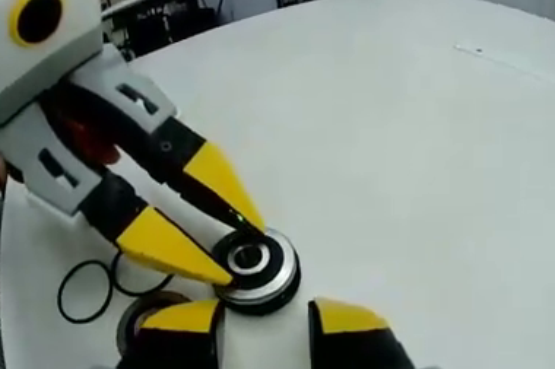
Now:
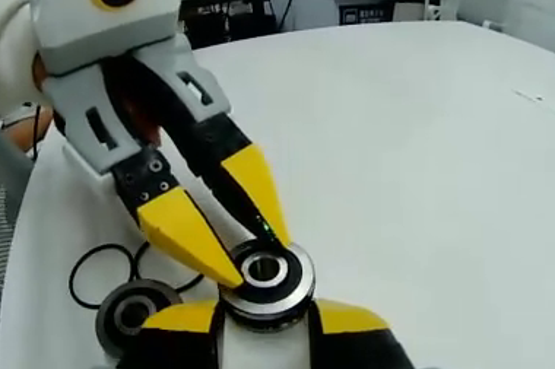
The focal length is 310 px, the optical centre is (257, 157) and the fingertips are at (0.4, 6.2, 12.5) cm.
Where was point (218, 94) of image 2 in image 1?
[161, 99]
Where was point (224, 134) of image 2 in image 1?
[177, 139]
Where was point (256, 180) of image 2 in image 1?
[220, 177]
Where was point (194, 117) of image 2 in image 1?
[145, 129]
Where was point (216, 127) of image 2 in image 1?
[169, 134]
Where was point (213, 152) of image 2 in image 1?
[173, 160]
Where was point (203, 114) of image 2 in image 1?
[153, 124]
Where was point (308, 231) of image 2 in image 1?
[283, 217]
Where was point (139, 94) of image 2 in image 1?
[86, 115]
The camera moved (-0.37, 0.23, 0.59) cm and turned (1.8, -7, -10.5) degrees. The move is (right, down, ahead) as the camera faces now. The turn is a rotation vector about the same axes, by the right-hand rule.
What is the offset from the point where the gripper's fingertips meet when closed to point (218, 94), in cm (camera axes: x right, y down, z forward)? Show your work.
In image 1: (161, 99)
Lens distortion: small
With the camera's turn undone = (161, 99) rotated by (-1.8, 7, 10.5) degrees = (212, 98)
Parallax in x = 212 - 218 = -6 px, too small to triangulate
Depth ≈ 14.8 cm
Right of the camera = (x - centre x) * depth / focal length = (218 - 257) * 14.8 / 310 = -1.9 cm
Down from the camera = (y - centre y) * depth / focal length = (94 - 157) * 14.8 / 310 = -3.0 cm
Offset = (right, down, depth) - fingertips = (-1.9, -3.0, 14.8) - (0.4, 6.2, 12.5) = (-2.3, -9.2, 2.3) cm
If I closed now, would that point be between the fingertips? no
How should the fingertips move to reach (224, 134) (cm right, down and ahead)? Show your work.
In image 1: (177, 139)
Lens distortion: small
With the camera's turn undone = (177, 139) rotated by (-1.8, 7, 10.5) degrees = (220, 139)
Parallax in y = 139 - 134 = 5 px, too small to triangulate
Depth ≈ 14.0 cm
Right of the camera = (x - centre x) * depth / focal length = (224 - 257) * 14.0 / 310 = -1.5 cm
Down from the camera = (y - centre y) * depth / focal length = (134 - 157) * 14.0 / 310 = -1.0 cm
Offset = (right, down, depth) - fingertips = (-1.5, -1.0, 14.0) - (0.4, 6.2, 12.5) = (-1.9, -7.2, 1.5) cm
If I closed now, would that point be between the fingertips? no
